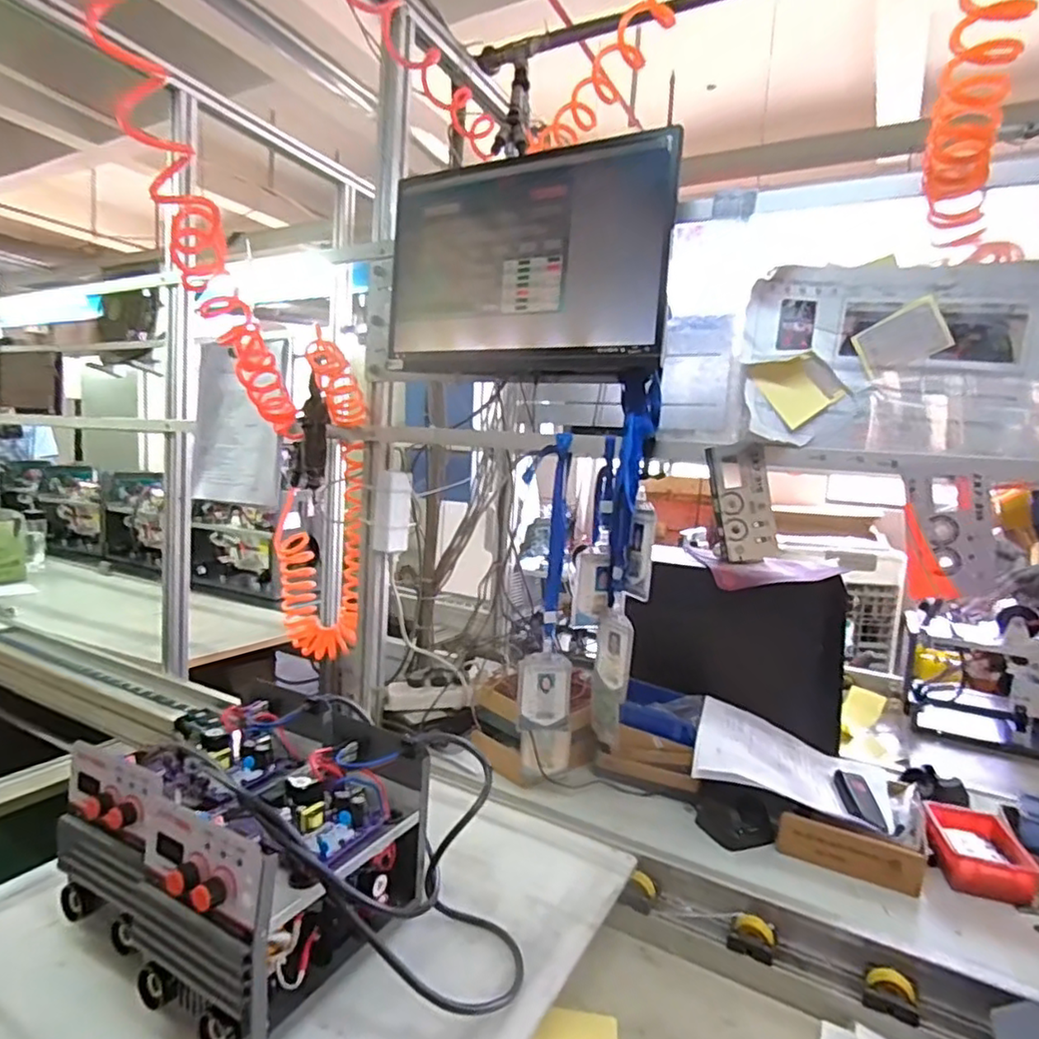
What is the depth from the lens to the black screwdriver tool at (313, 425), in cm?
107.7
